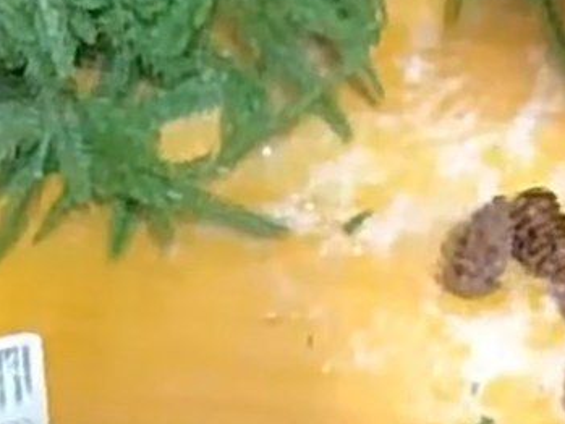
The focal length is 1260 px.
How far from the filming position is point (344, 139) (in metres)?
0.504

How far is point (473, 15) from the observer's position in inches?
21.22

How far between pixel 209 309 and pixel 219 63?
11.4 cm

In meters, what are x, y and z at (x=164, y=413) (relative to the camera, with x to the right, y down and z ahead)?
(-0.041, 0.071, 0.439)

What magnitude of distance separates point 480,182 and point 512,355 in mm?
75

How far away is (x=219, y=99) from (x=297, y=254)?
8.4cm

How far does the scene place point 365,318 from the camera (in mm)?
451

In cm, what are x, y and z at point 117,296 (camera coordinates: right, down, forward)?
(-6.1, 3.2, 46.9)

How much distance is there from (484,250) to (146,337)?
0.412 ft

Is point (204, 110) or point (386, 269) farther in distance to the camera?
point (204, 110)

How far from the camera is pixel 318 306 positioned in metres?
0.455

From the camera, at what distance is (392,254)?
0.465 m

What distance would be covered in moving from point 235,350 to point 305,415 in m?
0.036

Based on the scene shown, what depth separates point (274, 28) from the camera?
49.8cm

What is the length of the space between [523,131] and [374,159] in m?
0.060

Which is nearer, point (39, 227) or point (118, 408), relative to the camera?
point (118, 408)

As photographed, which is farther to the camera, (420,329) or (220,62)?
(220,62)

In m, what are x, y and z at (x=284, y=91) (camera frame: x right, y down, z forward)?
(0.001, -0.048, 0.504)

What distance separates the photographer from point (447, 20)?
534 millimetres

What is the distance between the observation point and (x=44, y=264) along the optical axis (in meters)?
0.482

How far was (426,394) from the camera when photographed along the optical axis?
0.432 meters
